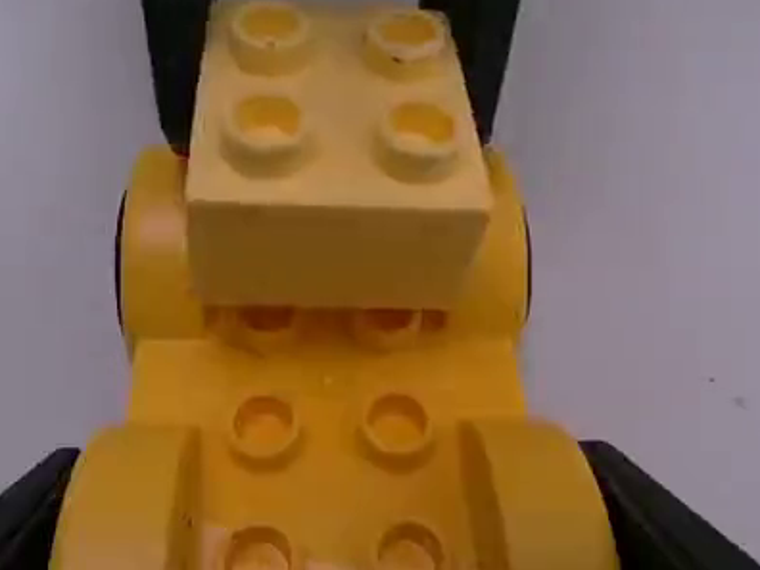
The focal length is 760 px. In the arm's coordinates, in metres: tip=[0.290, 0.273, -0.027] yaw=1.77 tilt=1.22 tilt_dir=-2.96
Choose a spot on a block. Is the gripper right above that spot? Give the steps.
Block: at (336, 187)
Going straight down, the gripper lands at: (339, 490)
Error right in the image: about -0.002 m
Error up in the image: about 0.018 m
Image right, in the arm's axes = (cos(yaw), sin(yaw)) = (cos(1.77), sin(1.77)) = (-0.198, 0.980)
Image up, in the arm's axes = (-sin(yaw), cos(yaw)) = (-0.980, -0.198)
Move = error right * image right + error up * image up = -0.002 * (-0.198, 0.980) + 0.018 * (-0.980, -0.198) = (-0.017, -0.006) m
Target = tip + move = (0.290, 0.273) + (-0.017, -0.006) = (0.273, 0.267) m
Length of the move = sqrt((-0.017)^2 + (-0.006)^2) = 0.018 m
Lined up (within 0.02 m)? 0.018 < 0.02, so yes
